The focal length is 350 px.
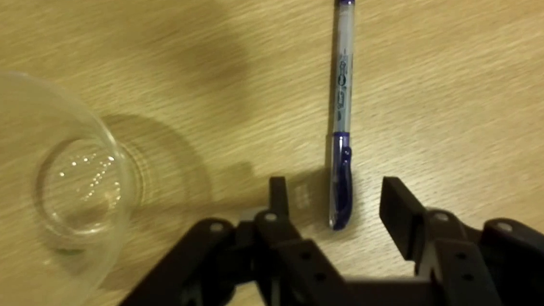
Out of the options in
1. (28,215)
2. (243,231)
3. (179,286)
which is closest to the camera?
(179,286)

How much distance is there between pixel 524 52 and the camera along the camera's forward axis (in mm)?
212

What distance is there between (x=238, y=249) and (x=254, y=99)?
0.358 feet

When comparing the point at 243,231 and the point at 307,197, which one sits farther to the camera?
the point at 307,197

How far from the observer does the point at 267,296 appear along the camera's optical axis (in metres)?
0.11

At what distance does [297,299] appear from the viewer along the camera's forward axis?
8.4 centimetres

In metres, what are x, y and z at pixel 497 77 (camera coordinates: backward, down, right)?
(-0.212, -0.045, 0.134)

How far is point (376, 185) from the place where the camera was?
20.9cm

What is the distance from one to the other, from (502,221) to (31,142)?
0.23 meters

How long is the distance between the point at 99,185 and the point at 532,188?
255mm

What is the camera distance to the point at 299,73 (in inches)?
8.08

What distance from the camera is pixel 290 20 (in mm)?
204

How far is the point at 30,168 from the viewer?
0.646 ft

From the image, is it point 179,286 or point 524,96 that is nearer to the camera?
point 179,286

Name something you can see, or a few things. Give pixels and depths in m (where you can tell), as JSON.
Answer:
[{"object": "light-wood counter", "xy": [463, 82], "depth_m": 0.211}, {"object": "slim clear-barrelled pen", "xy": [343, 82]}]

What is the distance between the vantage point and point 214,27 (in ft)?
0.66

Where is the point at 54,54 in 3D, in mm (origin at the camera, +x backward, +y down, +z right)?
(-197, -55, -121)

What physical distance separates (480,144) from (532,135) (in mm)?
32
